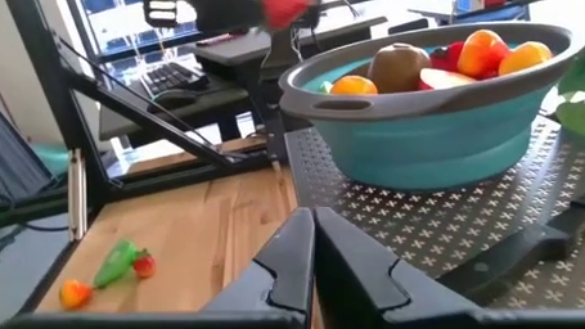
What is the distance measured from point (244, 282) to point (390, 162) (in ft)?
0.664

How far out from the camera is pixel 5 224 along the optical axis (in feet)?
2.352

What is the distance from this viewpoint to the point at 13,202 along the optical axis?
742mm

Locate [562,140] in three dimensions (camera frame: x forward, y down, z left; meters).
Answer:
(0.307, -0.017, -0.195)

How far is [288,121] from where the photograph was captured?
0.712 metres

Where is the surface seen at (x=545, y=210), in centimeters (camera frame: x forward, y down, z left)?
(23.7, 2.5, -14.1)

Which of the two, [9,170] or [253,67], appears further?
[9,170]

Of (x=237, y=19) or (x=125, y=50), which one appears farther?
(x=125, y=50)

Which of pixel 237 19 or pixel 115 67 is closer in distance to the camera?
pixel 237 19

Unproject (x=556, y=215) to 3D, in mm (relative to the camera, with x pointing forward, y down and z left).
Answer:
(231, 27, -143)

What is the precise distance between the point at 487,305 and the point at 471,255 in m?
0.037

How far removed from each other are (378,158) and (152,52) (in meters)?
3.430

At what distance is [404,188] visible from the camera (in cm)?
27.4

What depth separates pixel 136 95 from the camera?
755 mm

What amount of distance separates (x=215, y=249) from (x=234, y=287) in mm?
465

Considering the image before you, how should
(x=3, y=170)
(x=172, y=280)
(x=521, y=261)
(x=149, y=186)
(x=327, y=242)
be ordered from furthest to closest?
(x=3, y=170), (x=149, y=186), (x=172, y=280), (x=521, y=261), (x=327, y=242)

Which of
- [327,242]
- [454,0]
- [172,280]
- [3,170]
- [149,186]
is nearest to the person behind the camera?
[327,242]

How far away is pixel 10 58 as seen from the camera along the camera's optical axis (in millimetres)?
2978

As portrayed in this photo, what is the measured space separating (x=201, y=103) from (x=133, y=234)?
1.500 feet

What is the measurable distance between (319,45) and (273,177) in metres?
0.502

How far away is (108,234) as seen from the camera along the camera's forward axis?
605 mm

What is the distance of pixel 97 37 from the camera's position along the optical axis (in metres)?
3.221

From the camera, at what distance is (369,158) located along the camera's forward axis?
0.861 ft
